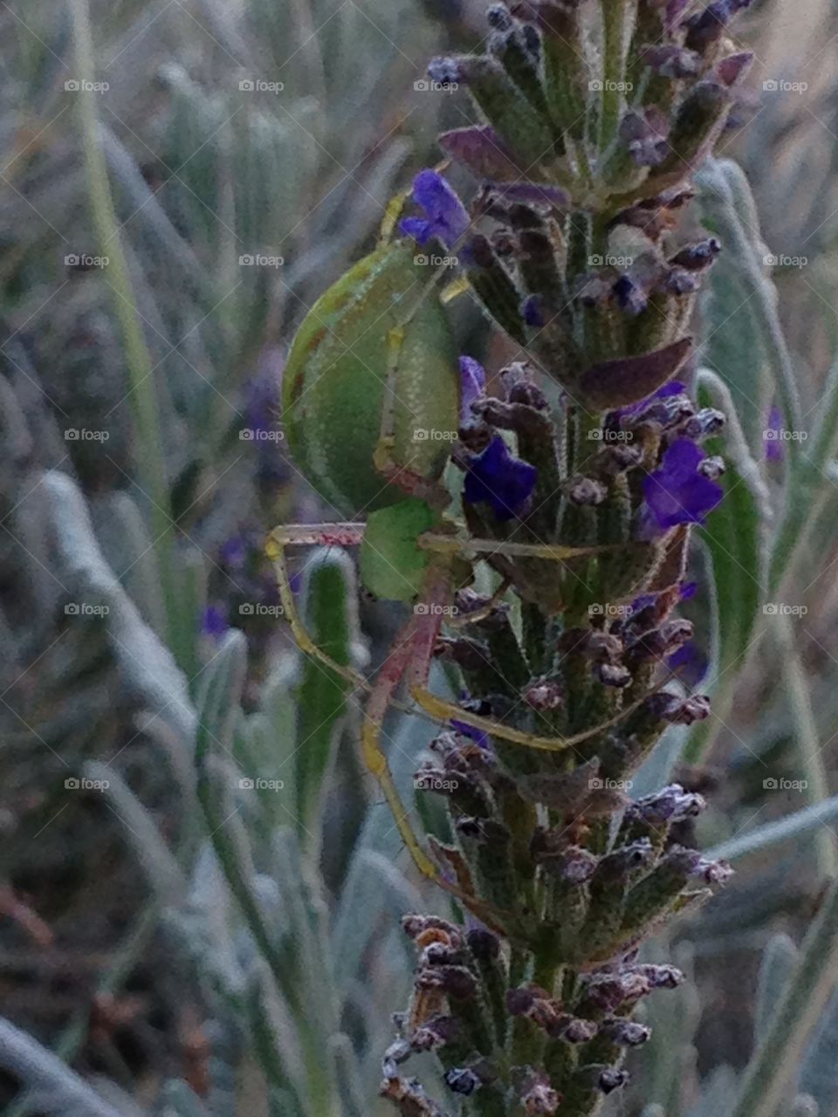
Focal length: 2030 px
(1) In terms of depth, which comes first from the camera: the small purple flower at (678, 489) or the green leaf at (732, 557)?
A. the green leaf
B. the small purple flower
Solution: B. the small purple flower
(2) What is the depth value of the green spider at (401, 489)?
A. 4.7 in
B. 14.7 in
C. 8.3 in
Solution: A. 4.7 in
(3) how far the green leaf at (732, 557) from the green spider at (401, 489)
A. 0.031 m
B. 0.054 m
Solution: A. 0.031 m
